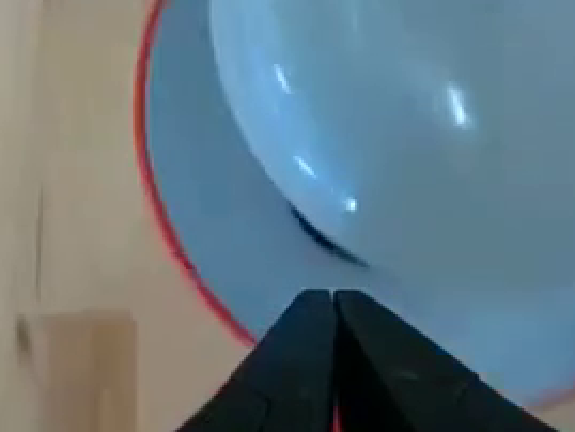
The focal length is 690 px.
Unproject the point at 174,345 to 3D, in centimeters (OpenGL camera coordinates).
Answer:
(-4.3, -4.9, -26.1)

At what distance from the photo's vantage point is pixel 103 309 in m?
0.265

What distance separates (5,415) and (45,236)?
6.9 centimetres

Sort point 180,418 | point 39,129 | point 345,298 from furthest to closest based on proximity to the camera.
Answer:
point 39,129 > point 180,418 > point 345,298

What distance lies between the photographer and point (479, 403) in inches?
2.71

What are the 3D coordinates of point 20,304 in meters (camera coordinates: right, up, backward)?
(-0.104, -0.034, -0.267)

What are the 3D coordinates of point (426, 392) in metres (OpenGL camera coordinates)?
(0.014, -0.018, -0.071)

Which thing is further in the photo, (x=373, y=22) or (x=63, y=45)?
(x=63, y=45)

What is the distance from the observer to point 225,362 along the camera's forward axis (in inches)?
10.20

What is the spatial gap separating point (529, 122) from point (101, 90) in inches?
8.61

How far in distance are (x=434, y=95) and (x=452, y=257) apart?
26 mm

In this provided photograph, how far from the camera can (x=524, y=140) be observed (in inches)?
4.29

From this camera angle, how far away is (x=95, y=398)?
10.10 inches

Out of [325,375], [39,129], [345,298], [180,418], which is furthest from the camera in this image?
[39,129]

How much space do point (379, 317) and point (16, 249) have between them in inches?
8.49

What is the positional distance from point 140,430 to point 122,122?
122 mm

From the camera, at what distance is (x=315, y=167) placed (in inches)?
4.33

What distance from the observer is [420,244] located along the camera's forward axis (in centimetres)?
10.9

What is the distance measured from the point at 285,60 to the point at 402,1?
0.021 metres

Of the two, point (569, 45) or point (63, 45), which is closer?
point (569, 45)

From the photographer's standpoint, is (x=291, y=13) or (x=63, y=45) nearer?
(x=291, y=13)

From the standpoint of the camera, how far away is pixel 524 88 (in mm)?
110

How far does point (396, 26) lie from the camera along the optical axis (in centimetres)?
11.0
